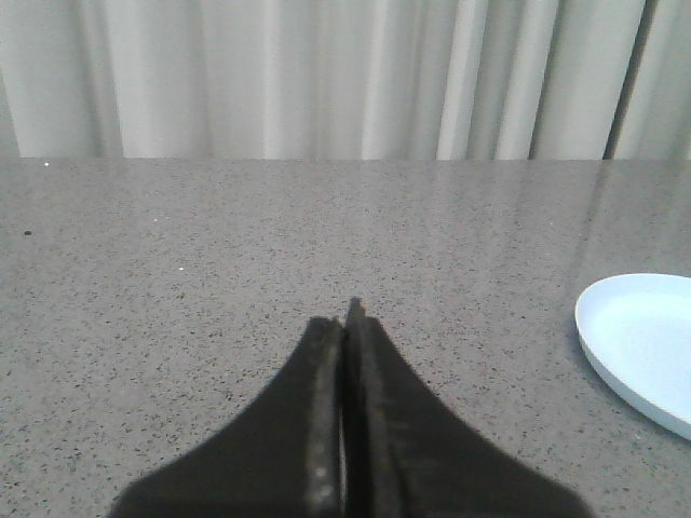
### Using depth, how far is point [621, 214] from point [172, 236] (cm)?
48.4

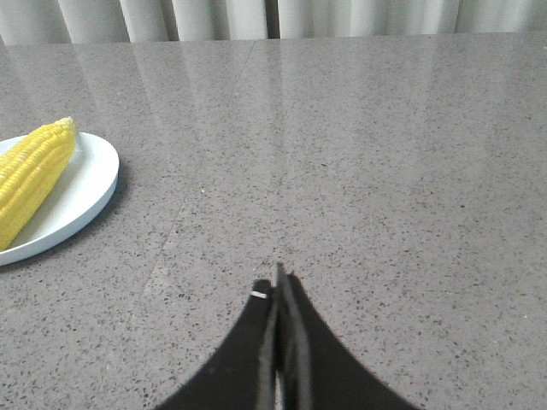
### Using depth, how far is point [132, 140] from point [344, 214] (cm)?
25.7

